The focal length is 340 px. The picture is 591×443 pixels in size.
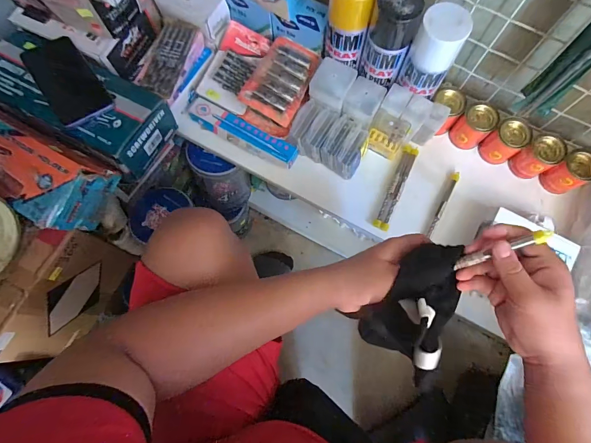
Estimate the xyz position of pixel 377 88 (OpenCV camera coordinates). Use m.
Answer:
(0.131, -0.211, 0.533)

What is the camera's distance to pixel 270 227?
949mm

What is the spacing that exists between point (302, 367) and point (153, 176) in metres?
0.548

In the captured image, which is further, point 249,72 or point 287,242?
point 287,242

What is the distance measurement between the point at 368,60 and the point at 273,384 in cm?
50.2

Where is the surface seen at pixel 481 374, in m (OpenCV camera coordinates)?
(0.432, 0.357, 0.775)

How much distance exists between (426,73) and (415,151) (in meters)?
0.146

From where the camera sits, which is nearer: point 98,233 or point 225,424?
point 225,424

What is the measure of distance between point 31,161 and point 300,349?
0.649 meters

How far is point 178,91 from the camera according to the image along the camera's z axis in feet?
1.902

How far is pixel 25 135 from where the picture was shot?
478mm

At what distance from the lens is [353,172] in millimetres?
564

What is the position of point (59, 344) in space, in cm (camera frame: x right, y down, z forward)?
(-39.2, 20.5, 57.5)

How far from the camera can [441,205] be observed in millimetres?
565

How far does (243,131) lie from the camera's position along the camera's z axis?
588 millimetres

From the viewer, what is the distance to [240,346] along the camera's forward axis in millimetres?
382

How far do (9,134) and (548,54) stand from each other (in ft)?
2.528

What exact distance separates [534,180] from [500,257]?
0.341m

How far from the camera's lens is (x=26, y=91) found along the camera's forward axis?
0.516 metres

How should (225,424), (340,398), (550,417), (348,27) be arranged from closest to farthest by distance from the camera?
(550,417) → (225,424) → (348,27) → (340,398)

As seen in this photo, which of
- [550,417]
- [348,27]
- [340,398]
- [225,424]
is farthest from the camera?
[340,398]

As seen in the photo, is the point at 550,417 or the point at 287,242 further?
the point at 287,242

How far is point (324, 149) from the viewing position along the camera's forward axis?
543 mm
